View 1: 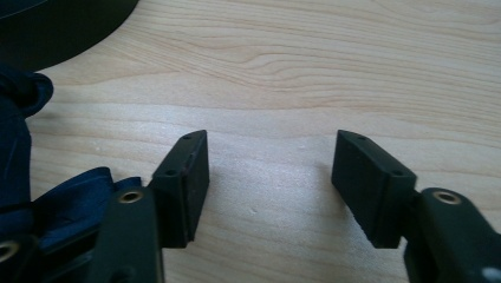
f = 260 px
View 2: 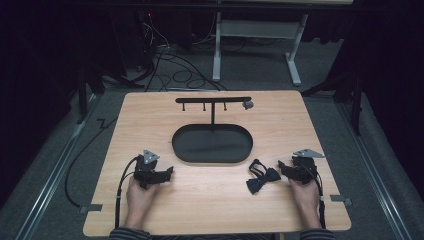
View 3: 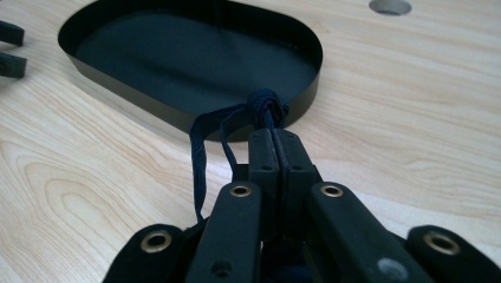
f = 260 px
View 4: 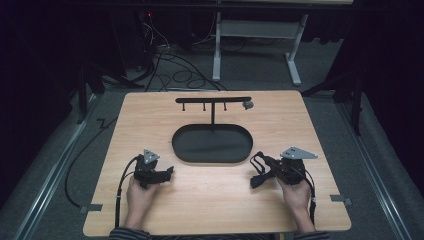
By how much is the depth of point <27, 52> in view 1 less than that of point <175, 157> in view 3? 2.7 inches.
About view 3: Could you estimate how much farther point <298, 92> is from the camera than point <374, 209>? 2.6 inches.
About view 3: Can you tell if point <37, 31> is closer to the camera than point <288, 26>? No.
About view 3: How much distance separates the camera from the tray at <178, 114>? 7.6 inches.
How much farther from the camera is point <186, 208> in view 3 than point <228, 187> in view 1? 2.6 inches.
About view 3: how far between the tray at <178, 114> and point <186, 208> 2.7 inches.
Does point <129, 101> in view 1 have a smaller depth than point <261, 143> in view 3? No.
